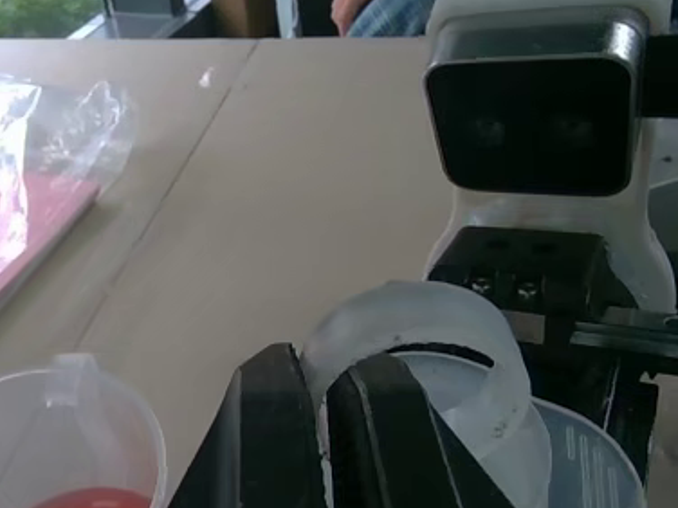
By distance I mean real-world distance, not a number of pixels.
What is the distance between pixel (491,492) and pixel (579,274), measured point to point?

0.114 m

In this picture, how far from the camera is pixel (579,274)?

0.172 m

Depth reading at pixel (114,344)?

0.371 m

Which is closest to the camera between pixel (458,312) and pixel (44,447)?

pixel (458,312)

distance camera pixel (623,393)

0.174 m

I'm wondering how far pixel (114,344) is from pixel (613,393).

0.272 m

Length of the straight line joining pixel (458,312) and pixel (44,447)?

0.189 m

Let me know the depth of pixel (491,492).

0.067 m

